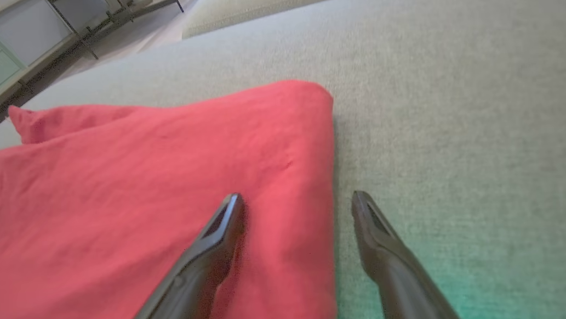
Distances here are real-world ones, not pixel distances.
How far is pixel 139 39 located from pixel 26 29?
0.728m

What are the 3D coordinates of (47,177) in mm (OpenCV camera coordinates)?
(-120, 9, 139)

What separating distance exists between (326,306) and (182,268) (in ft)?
0.138

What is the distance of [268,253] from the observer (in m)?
0.083

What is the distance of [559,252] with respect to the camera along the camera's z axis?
78mm

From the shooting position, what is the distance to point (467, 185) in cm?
10.2

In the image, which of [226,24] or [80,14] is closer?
[226,24]

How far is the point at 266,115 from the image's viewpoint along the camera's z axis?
0.124 metres

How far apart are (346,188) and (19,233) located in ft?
0.536

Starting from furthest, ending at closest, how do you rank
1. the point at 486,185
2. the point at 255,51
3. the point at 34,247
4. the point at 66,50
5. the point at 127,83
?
the point at 66,50, the point at 127,83, the point at 255,51, the point at 34,247, the point at 486,185

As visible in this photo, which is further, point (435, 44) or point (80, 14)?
point (80, 14)

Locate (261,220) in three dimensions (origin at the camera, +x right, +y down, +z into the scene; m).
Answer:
(-0.008, 0.021, 0.094)

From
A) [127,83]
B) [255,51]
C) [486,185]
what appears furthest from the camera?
[127,83]

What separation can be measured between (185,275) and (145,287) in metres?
0.036

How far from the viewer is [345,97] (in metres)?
0.157

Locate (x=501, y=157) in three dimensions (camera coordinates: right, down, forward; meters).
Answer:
(0.088, -0.001, 0.104)

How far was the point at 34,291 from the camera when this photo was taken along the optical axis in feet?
0.346

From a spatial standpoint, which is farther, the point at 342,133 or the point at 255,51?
the point at 255,51

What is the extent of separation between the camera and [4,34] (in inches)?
68.42

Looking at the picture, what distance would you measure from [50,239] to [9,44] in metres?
2.455

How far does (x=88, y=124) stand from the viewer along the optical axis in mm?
166

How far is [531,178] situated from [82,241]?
0.597ft

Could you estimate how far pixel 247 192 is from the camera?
10.5 cm
